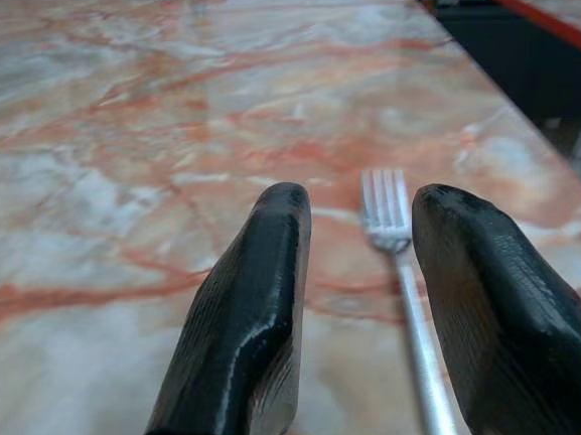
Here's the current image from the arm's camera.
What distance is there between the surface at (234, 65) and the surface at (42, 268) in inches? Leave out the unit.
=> 12.2
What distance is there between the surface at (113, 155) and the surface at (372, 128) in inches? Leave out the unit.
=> 7.6
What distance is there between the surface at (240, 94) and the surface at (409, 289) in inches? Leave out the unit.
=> 10.5
